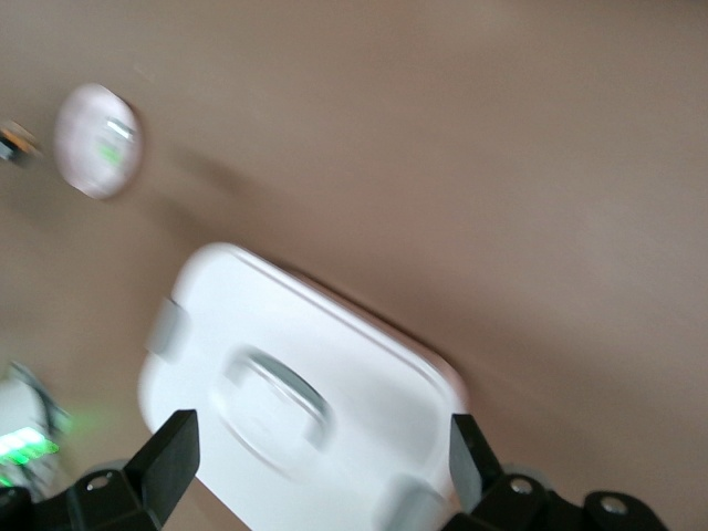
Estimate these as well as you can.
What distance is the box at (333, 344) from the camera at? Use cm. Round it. 38 centimetres
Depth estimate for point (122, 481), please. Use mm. 105 millimetres
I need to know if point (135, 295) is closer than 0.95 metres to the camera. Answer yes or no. yes
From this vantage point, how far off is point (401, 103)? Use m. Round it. 0.52 metres
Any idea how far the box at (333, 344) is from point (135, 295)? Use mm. 497 millimetres
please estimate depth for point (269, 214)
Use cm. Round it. 61 centimetres
